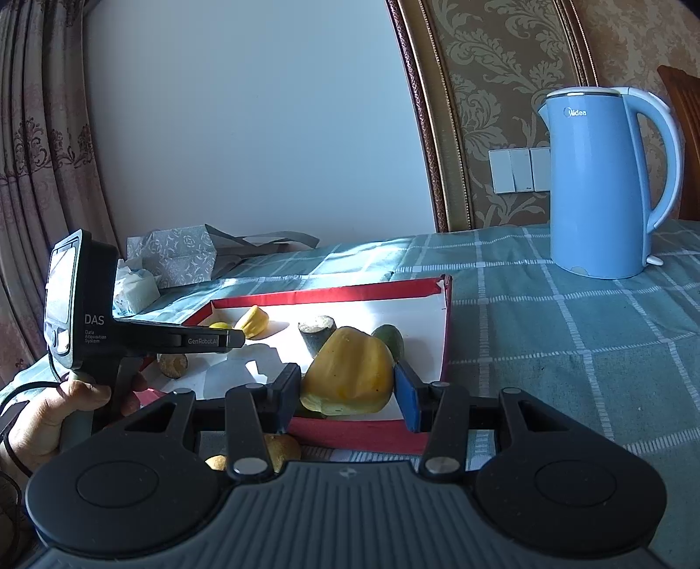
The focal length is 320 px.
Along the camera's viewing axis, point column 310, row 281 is 0.51 m out.
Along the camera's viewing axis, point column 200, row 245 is 0.62 m out.
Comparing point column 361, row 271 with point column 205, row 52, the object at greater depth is point column 205, row 52.
